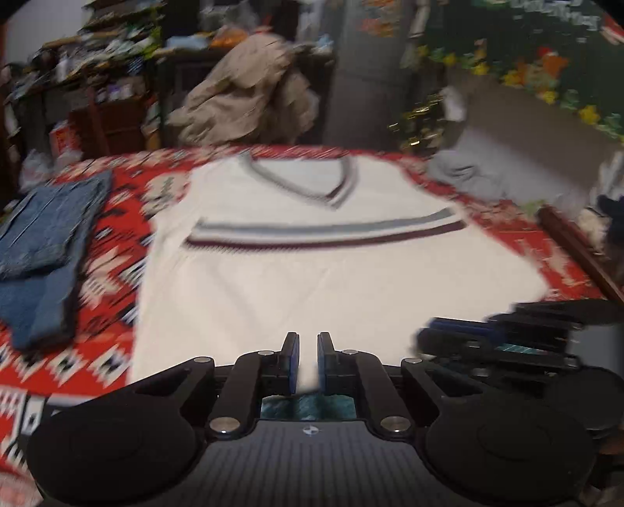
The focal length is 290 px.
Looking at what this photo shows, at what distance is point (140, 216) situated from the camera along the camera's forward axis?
0.303 meters

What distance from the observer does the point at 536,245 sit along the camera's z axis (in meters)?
0.399

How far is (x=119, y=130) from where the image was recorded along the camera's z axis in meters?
1.334

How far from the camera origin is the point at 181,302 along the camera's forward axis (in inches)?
8.37

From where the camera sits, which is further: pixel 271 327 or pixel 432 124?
pixel 432 124

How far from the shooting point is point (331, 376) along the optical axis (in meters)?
0.099

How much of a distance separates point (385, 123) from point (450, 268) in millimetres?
1658

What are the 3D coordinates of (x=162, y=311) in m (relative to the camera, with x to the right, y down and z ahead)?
(-0.113, 0.029, 0.202)

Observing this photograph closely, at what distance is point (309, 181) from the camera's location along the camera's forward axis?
0.410 metres

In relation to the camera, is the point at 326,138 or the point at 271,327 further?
the point at 326,138

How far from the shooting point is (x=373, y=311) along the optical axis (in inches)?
9.22

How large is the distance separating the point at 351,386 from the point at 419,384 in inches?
1.09

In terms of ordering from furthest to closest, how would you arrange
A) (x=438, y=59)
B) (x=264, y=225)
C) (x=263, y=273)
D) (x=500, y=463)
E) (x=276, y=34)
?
(x=276, y=34), (x=438, y=59), (x=264, y=225), (x=263, y=273), (x=500, y=463)

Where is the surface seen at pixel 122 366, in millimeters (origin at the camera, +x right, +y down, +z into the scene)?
(-133, 66, 168)

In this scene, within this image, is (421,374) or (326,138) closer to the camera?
(421,374)

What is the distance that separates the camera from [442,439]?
0.052 meters

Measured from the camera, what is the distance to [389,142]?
5.273 feet

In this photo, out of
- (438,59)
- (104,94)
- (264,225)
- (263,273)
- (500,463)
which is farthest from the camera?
(104,94)

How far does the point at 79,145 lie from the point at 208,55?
3.326 feet

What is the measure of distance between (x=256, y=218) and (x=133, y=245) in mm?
139

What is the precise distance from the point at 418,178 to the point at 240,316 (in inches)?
17.88

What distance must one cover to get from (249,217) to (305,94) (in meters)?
1.090

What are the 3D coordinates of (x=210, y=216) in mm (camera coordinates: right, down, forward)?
(-111, -64, 307)
